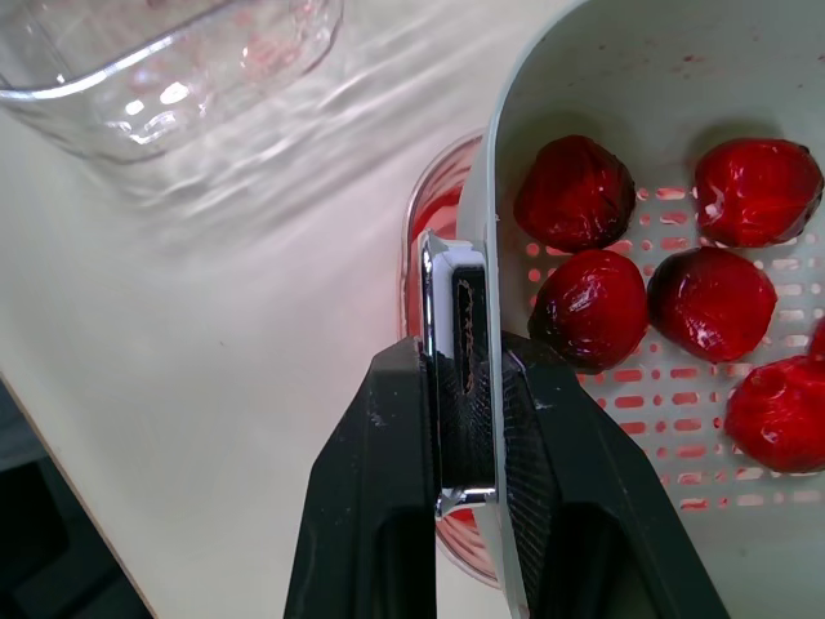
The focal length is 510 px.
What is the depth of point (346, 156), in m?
0.223
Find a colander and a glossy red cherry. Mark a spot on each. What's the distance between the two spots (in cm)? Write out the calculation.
Colander: pixel (663, 80), depth ≈ 11.9 cm
Glossy red cherry: pixel (576, 196), depth ≈ 12.6 cm
Gap across the image ≈ 3.2 cm
Depth gap = 12.6 − 11.9 = 0.7 cm
Straight-line distance = √(gap across the image² + depth gap²) = √(3.2² + 0.7²) = 3.3 cm
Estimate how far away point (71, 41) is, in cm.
21.5
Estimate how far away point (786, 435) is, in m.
0.133
